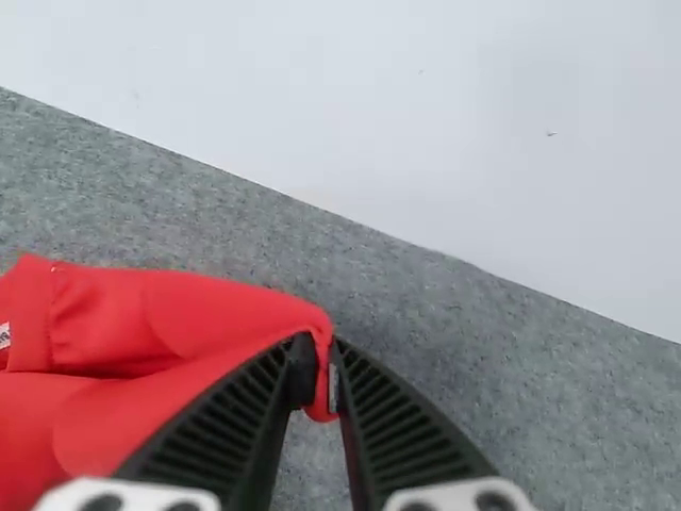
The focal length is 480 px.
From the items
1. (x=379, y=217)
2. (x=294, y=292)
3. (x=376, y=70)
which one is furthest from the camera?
(x=379, y=217)

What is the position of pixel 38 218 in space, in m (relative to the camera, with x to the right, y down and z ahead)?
(-0.190, -0.022, 0.291)

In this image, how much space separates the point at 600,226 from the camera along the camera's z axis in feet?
1.020

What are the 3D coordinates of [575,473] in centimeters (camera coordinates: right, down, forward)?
(14.0, 13.7, 30.4)

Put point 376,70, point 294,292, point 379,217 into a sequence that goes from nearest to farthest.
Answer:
1. point 376,70
2. point 294,292
3. point 379,217

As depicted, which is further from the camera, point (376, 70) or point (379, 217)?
point (379, 217)

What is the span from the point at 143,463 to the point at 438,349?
0.848 feet

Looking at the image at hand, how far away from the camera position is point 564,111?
0.250 m

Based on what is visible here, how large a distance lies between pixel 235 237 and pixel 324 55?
0.425 ft

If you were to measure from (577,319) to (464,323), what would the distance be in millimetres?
96

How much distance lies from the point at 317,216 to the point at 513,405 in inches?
7.23

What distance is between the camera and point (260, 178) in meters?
0.349

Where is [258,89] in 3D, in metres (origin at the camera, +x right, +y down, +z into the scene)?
(-0.058, -0.100, 0.289)

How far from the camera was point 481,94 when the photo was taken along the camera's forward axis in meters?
0.253

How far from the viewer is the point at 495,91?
25.0 cm

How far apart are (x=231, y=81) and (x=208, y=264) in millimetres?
113

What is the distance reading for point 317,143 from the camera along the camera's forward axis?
0.313m

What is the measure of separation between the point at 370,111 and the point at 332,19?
2.22 inches

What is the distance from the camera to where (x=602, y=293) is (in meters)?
0.361

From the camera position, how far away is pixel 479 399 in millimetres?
310

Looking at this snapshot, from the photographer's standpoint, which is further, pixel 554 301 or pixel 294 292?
pixel 554 301

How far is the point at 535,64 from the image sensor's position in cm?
23.3

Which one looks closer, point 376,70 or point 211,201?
point 376,70
